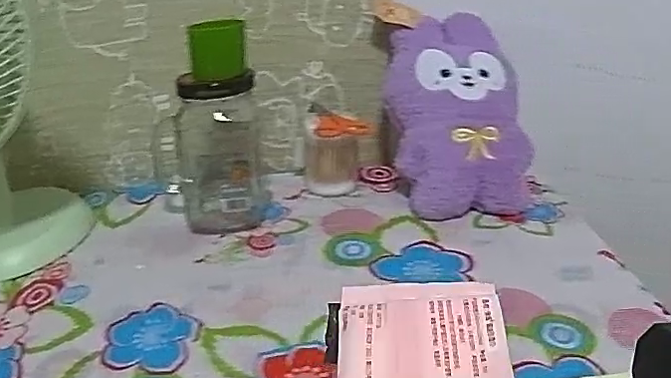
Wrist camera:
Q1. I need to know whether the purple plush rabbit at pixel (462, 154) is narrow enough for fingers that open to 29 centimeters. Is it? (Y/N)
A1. Y

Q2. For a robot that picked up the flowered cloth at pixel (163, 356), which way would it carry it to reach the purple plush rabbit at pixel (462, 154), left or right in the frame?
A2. Right

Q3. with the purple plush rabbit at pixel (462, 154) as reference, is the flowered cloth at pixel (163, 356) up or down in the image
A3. Down

